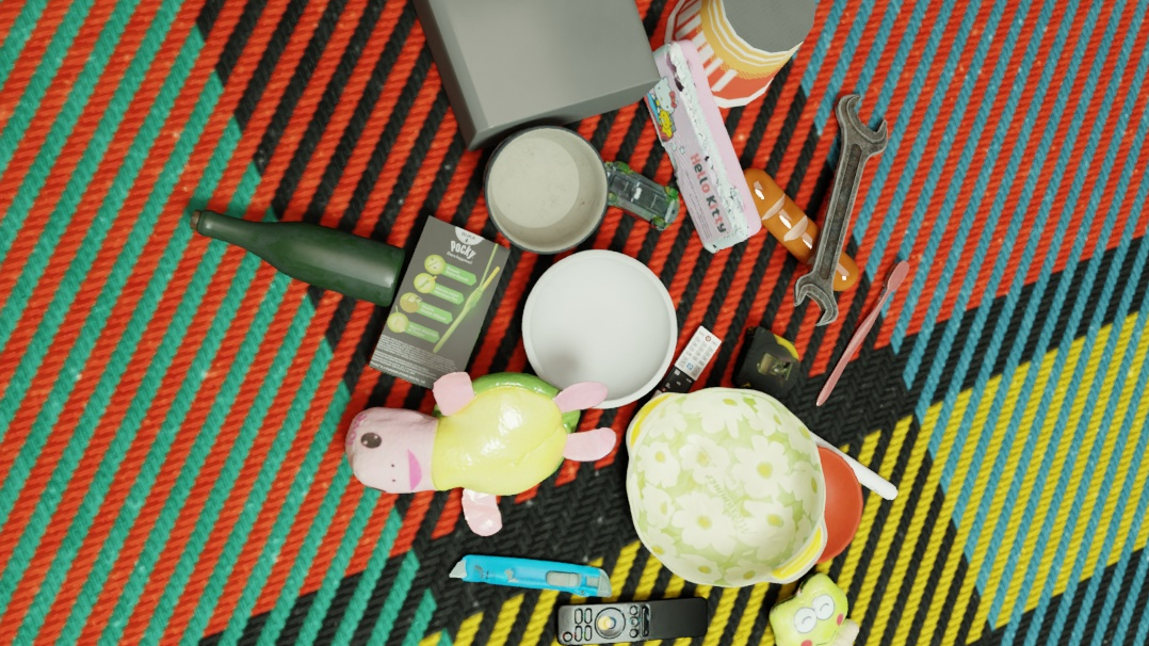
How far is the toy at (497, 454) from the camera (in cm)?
88.0
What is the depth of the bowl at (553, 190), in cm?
90.8
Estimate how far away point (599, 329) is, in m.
0.918
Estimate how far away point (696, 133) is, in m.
0.932
